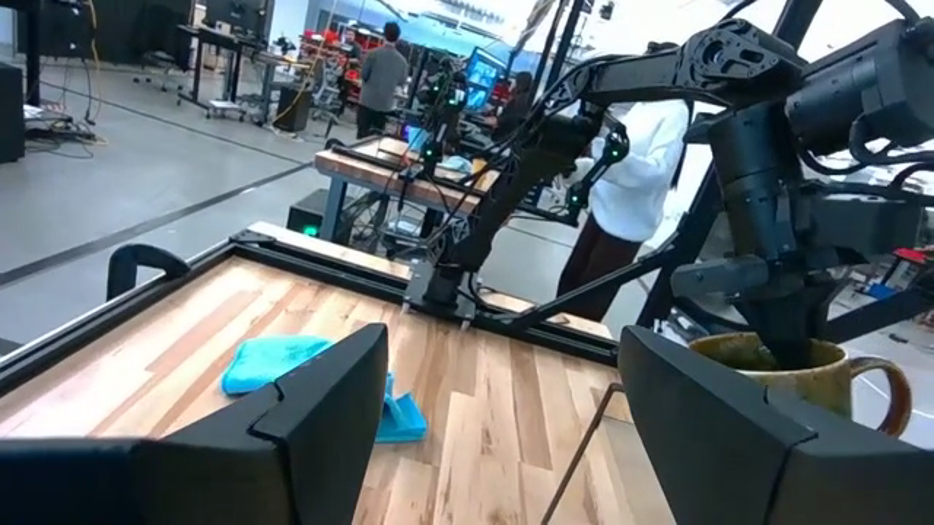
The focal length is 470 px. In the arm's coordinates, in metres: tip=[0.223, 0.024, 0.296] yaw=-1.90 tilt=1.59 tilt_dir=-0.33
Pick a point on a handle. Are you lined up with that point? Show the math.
Handle: at (902, 401)
Where the gripper would land if it went straight down: below the picture
Offset right in the picture ≈ 0.323 m
Offset up in the picture ≈ 0.182 m
Picture right, in the arm's axes = (cos(yaw), sin(yaw)) = (cos(-1.90), sin(-1.90)) = (-0.323, -0.946)
Picture up, in the arm's axes = (-sin(yaw), cos(yaw)) = (0.946, -0.323)
Move = offset right × picture right + offset up × picture up = 0.323 × (-0.323, -0.946) + 0.182 × (0.946, -0.323) = (0.068, -0.364) m
Target = tip + move = (0.223, 0.024) + (0.068, -0.364) = (0.291, -0.340) m
Distance to move = √(0.068² + (-0.364)²) = 0.370 m
Lined up (within 0.02 m)? 0.370 ≥ 0.02, so no
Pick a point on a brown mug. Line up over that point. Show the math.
Brown mug: at (822, 381)
Where the gripper would land if it went straight down: below the picture
Offset right in the picture ≈ 0.249 m
Offset up in the picture ≈ 0.172 m
Picture right, in the arm's axes = (cos(yaw), sin(yaw)) = (cos(-1.90), sin(-1.90)) = (-0.323, -0.946)
Picture up, in the arm's axes = (-sin(yaw), cos(yaw)) = (0.946, -0.323)
Move = offset right × picture right + offset up × picture up = 0.249 × (-0.323, -0.946) + 0.172 × (0.946, -0.323) = (0.082, -0.291) m
Target = tip + move = (0.223, 0.024) + (0.082, -0.291) = (0.305, -0.267) m
Distance to move = √(0.082² + (-0.291)²) = 0.302 m
Lined up to begin with (within 0.02 m)? 0.302 ≥ 0.02, so no
